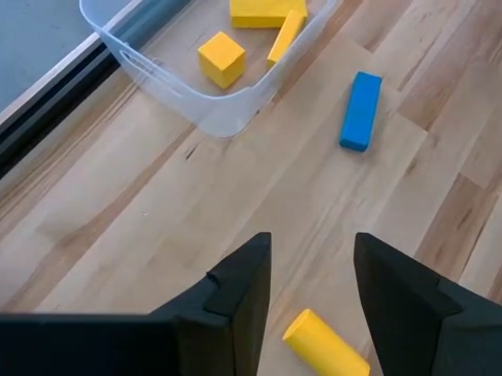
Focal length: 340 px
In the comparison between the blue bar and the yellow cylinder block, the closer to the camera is the yellow cylinder block.
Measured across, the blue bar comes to 1 inch.
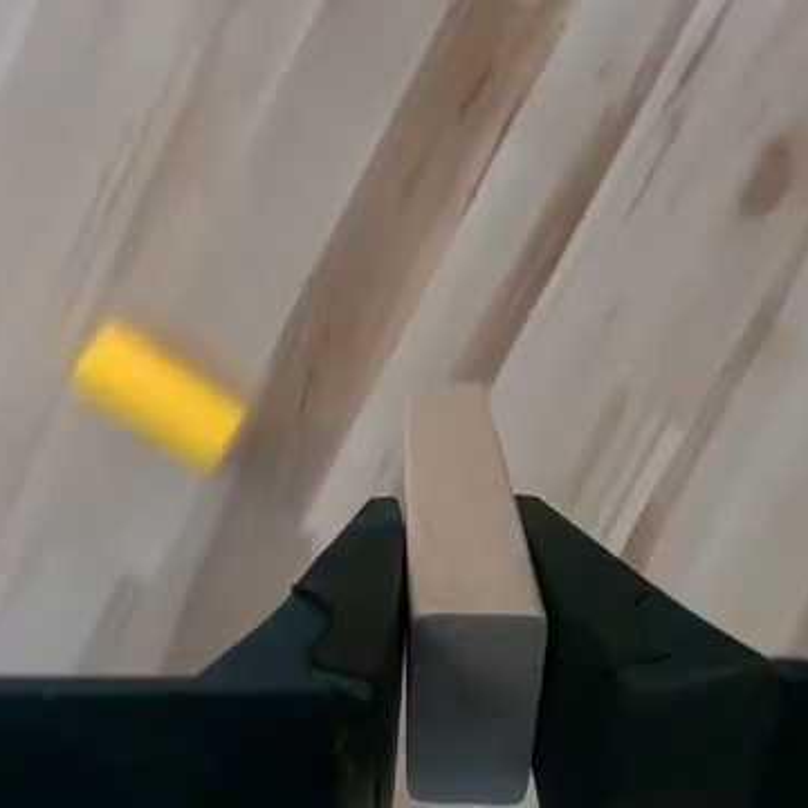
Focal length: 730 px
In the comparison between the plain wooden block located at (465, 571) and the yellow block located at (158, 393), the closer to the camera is the plain wooden block.
